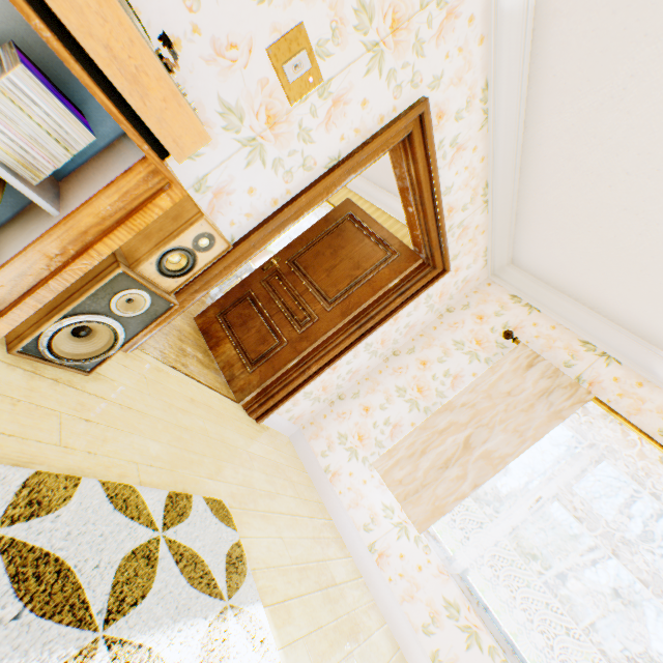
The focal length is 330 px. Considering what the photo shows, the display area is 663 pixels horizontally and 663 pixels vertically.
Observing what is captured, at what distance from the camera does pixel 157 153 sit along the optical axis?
3.48 ft

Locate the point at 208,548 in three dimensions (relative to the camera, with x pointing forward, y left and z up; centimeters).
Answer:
(150, 56, -99)

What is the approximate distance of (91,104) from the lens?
115 centimetres

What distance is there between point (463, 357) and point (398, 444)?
1.15 metres

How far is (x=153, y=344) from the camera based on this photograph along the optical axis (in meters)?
2.49

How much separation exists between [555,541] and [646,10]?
241 ft

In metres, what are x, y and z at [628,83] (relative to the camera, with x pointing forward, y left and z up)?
(1.82, -1.63, 1.36)

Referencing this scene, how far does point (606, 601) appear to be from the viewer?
4781 cm

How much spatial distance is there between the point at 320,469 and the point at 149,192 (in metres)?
3.10

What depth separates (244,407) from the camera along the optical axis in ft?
10.4

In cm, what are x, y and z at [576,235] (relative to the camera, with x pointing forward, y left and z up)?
(276, -204, 80)

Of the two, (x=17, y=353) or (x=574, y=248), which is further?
(x=574, y=248)

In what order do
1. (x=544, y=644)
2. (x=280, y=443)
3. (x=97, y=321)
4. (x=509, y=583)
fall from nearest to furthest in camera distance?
1. (x=97, y=321)
2. (x=280, y=443)
3. (x=544, y=644)
4. (x=509, y=583)

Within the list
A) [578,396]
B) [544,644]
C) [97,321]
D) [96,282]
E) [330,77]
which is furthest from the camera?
[544,644]

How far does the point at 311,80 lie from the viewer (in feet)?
5.51

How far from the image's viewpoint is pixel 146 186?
1061mm

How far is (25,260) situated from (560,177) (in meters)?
3.23

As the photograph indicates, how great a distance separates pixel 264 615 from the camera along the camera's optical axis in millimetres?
1506

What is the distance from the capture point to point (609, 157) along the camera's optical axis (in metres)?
2.15

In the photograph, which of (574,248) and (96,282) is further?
(574,248)

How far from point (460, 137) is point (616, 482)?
7186 centimetres

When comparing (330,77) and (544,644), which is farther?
(544,644)

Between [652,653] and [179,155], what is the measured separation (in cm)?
7297
